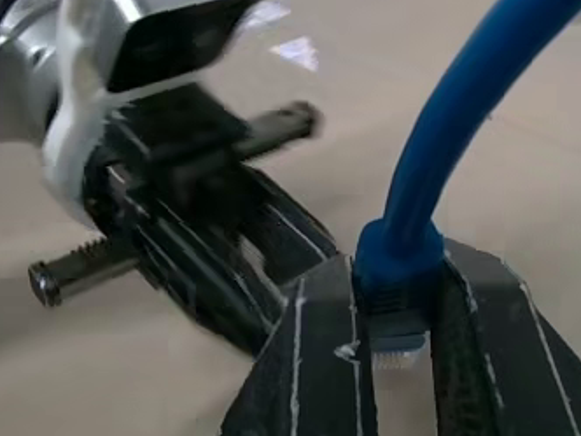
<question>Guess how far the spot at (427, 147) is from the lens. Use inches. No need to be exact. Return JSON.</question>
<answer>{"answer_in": 3}</answer>
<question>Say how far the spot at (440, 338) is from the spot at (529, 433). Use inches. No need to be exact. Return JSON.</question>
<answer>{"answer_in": 1}</answer>
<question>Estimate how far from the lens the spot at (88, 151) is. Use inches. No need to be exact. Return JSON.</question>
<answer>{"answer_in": 9}</answer>
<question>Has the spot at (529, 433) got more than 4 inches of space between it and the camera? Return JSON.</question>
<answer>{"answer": false}</answer>
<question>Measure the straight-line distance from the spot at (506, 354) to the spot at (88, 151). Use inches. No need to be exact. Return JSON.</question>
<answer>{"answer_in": 7}</answer>
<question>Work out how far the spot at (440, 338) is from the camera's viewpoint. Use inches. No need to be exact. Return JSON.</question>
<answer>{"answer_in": 3}</answer>
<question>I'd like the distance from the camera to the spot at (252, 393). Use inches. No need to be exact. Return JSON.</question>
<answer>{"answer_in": 3}</answer>
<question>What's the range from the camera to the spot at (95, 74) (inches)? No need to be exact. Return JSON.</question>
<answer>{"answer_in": 8}</answer>
